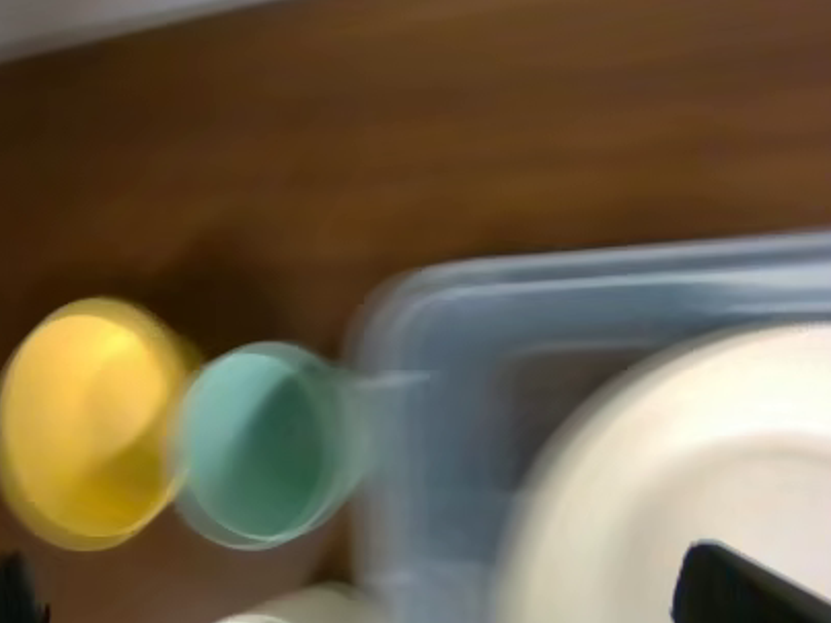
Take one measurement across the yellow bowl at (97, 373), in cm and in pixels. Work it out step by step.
True size ≈ 13.2 cm
Edges: (70, 547), (104, 298)
Size in the image = √((104 − 70)² + (547 − 298)²) = 251 px
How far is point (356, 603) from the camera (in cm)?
31.6
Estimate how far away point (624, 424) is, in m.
0.23
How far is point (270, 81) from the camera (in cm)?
36.8
